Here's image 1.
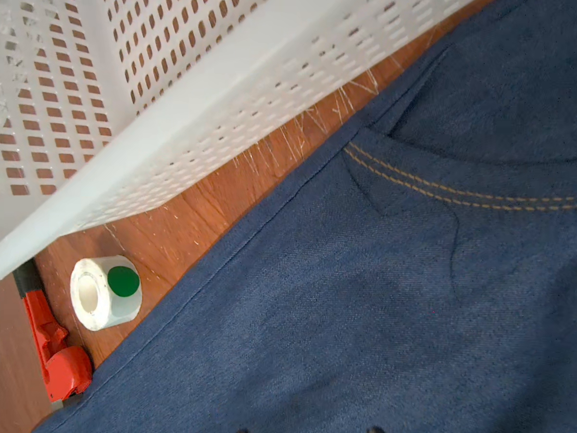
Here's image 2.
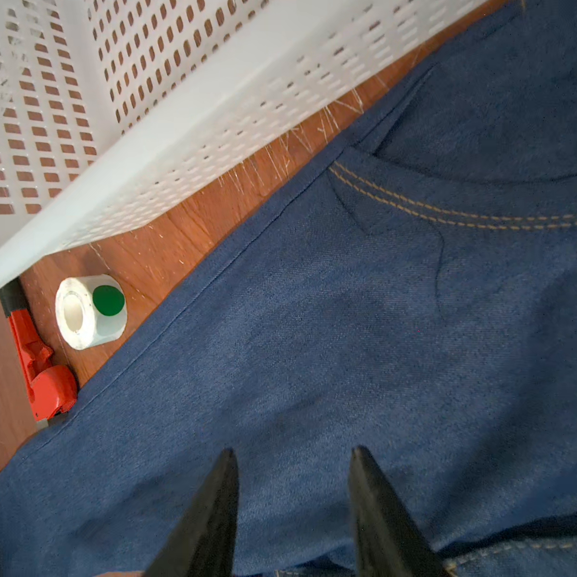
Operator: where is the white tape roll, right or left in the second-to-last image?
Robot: Left.
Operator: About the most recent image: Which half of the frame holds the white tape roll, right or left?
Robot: Left.
